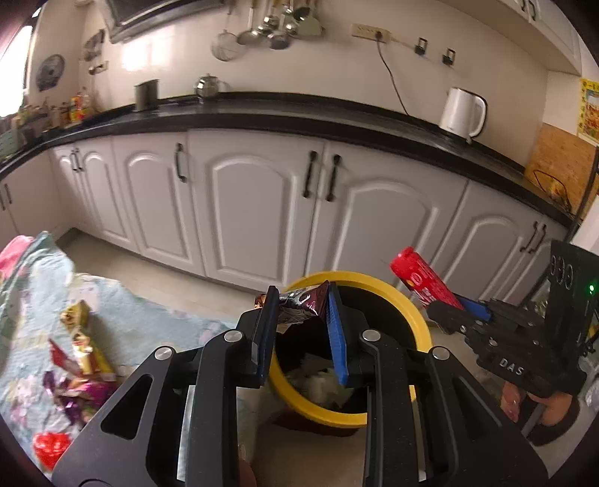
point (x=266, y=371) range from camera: 7.3 cm
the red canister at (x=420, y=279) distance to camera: 17.9 cm
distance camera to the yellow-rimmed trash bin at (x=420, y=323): 33.5 cm
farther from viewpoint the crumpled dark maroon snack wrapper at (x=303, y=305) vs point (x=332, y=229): point (x=332, y=229)
